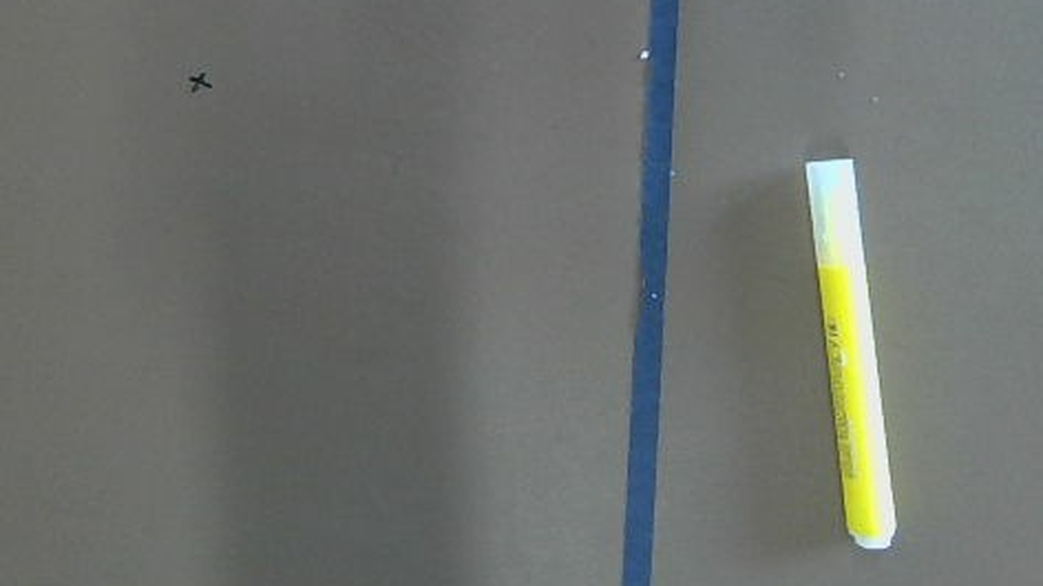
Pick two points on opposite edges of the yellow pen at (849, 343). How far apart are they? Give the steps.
Actual span ≈ 13.1 cm
Opposite edges: (828, 162), (874, 546)
Span in pixels = √((874 - 828)² + (546 - 162)²) = 387 px
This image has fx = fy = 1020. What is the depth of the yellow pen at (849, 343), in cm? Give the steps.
Distance from the camera = focal length × actual span / span in pixels = 1020 × 13.1 / 387 = 34.5 cm
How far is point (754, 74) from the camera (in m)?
0.357
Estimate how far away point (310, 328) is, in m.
0.368
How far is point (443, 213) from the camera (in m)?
0.365
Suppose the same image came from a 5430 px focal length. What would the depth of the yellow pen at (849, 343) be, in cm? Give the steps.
Distance from the camera = focal length × actual span / span in pixels = 5430 × 13.1 / 387 = 183.8 cm
